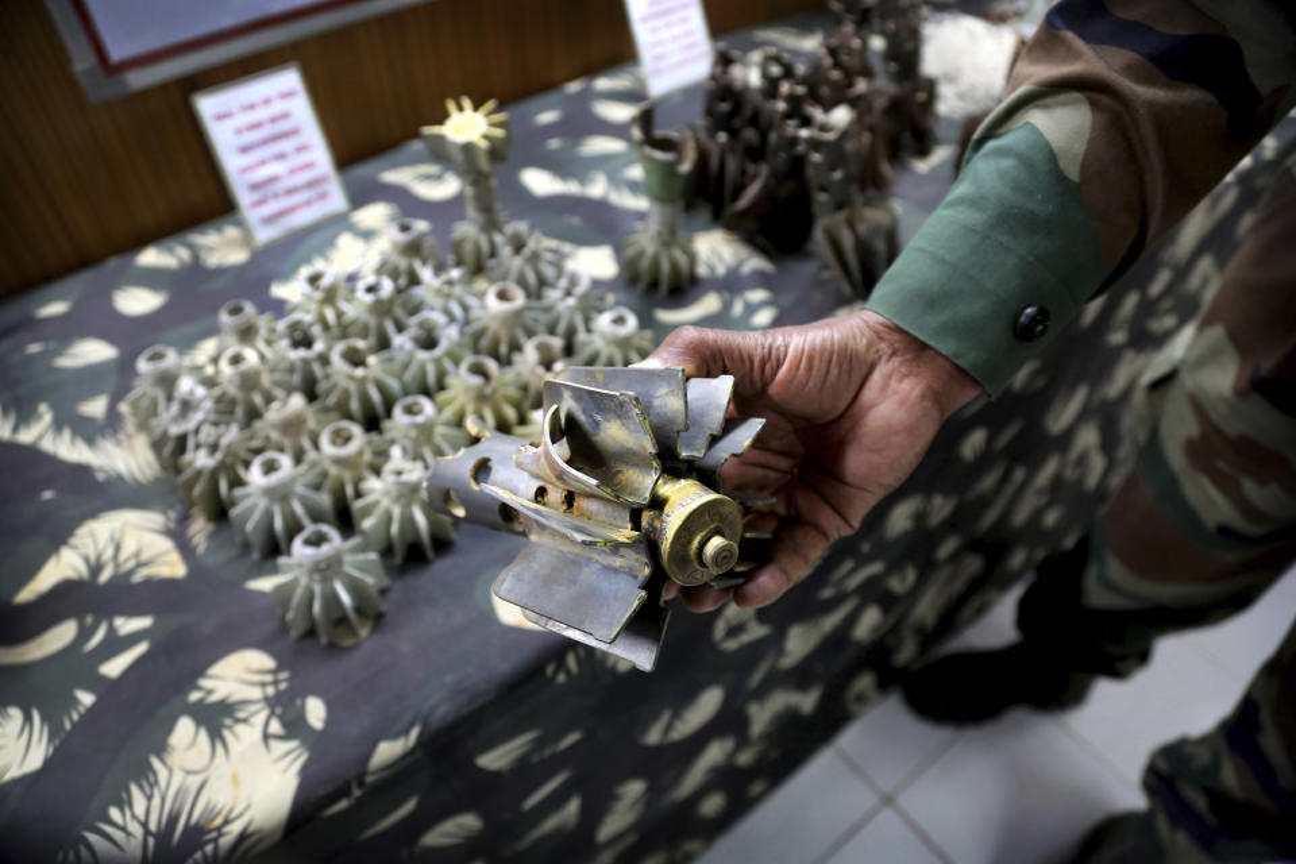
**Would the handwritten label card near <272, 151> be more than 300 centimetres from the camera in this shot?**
no

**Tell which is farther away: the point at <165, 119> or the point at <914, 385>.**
the point at <165, 119>

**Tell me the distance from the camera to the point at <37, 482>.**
108.4 centimetres

